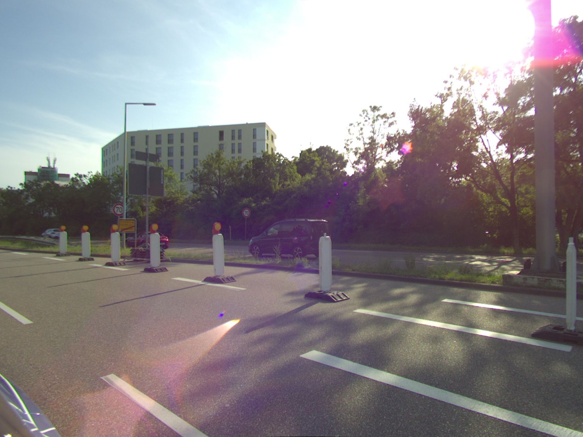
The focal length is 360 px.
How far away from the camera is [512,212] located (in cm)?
2577

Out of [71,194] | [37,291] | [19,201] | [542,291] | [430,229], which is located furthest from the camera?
[19,201]

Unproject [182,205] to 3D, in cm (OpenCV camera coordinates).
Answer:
(-1271, -147, 4313)

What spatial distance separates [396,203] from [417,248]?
6.83m

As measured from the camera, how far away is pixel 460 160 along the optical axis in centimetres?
2266

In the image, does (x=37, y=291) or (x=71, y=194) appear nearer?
(x=37, y=291)

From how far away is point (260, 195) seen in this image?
3695cm

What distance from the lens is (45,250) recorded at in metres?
22.6

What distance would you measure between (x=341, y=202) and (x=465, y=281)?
20527mm

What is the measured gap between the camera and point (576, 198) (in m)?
19.2

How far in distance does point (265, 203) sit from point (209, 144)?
51137 millimetres

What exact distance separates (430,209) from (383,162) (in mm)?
13872

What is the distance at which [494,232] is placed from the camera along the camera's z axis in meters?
26.5

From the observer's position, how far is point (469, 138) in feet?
72.7

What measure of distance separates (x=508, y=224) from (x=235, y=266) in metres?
21.7

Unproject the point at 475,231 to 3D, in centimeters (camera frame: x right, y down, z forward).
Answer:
(1407, 98, 2718)

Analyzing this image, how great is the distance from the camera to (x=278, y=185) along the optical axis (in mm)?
39443

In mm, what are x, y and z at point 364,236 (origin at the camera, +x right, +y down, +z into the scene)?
(5654, 1315, 27880)

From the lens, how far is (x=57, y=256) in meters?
18.7

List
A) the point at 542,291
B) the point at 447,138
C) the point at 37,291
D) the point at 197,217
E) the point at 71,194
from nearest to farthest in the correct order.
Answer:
the point at 542,291, the point at 37,291, the point at 447,138, the point at 197,217, the point at 71,194

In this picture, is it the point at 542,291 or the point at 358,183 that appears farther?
the point at 358,183

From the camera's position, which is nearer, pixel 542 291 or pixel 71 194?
pixel 542 291

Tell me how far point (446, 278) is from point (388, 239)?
18.0 m
